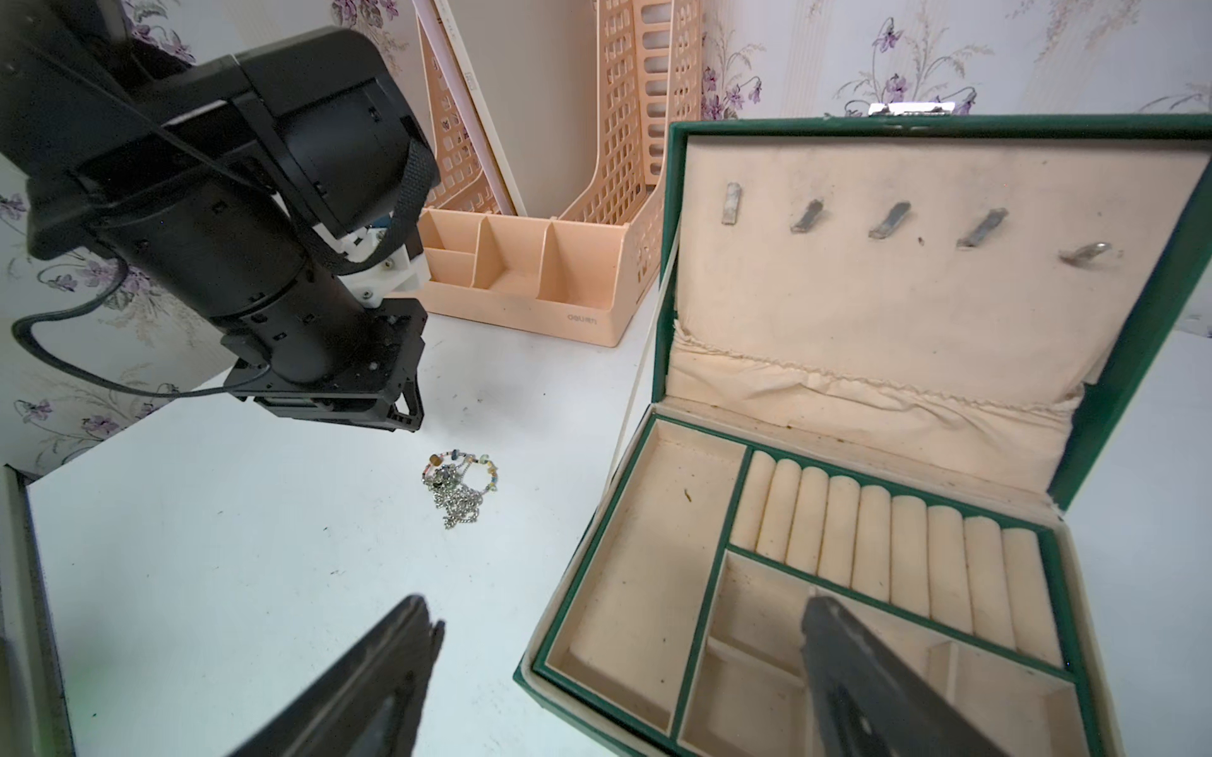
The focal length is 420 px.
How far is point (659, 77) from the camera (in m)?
0.540
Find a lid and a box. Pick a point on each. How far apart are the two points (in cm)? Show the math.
Lid: at (953, 329), depth ≈ 22.7 cm
Box: at (903, 366), depth ≈ 24.4 cm
Difference in the image plane ≈ 2.4 cm
Depth difference = 24.4 − 22.7 = 1.7 cm
Total distance = √(difference in the image plane² + depth difference²) = √(2.4² + 1.7²) = 2.9 cm
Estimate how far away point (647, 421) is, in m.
0.286
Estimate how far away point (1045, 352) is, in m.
0.212
